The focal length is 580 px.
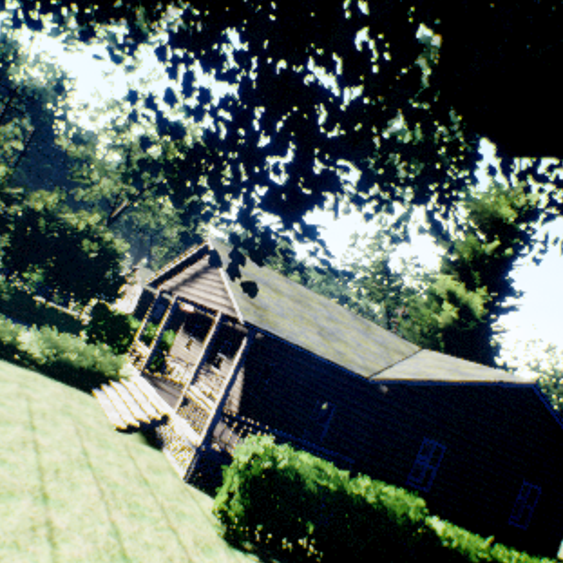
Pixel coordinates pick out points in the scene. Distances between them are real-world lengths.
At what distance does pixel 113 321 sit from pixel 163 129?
2926cm

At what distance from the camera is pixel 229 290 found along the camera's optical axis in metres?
16.8

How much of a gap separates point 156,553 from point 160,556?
0.11 metres

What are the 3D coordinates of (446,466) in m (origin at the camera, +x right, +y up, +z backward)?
(5.38, -6.03, -19.16)

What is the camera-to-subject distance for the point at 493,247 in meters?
34.8

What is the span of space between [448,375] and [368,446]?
3.51 metres

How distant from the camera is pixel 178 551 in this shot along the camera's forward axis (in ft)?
35.4

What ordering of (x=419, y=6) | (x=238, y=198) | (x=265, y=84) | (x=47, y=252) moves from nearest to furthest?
(x=419, y=6)
(x=265, y=84)
(x=238, y=198)
(x=47, y=252)

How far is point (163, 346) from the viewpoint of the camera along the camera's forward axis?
3622 centimetres

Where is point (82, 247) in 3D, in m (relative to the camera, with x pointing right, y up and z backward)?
(-11.76, 2.03, -33.89)

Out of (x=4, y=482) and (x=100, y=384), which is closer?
(x=4, y=482)

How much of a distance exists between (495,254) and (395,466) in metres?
20.9

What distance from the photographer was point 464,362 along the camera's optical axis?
22.2m

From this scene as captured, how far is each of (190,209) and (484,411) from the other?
1597 cm

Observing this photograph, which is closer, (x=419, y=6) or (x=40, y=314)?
(x=419, y=6)

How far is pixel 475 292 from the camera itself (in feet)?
114

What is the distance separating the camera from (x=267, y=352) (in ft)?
82.8

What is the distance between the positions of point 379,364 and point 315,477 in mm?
6361

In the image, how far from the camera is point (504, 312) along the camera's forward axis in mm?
35812

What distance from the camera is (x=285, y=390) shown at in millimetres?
22682

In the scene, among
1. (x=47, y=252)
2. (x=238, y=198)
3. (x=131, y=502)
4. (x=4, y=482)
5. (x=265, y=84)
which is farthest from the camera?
(x=47, y=252)

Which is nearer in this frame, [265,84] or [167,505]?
[265,84]

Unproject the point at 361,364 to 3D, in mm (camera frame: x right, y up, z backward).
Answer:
(2385, -2499, -17481)
